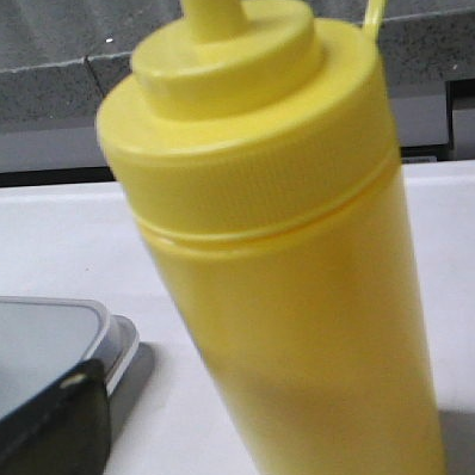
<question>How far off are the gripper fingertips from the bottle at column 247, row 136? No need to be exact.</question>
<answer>approximately 2 inches</answer>
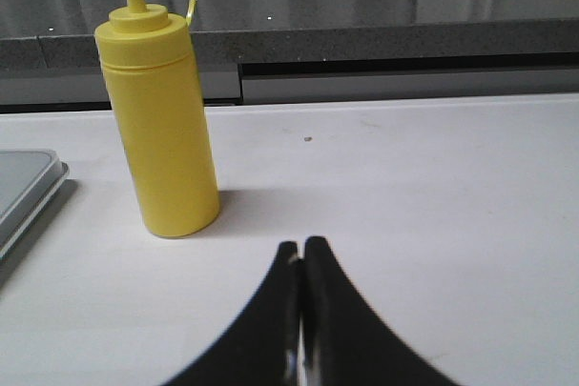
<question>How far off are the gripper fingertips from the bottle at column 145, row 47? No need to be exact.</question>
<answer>approximately 9 inches</answer>
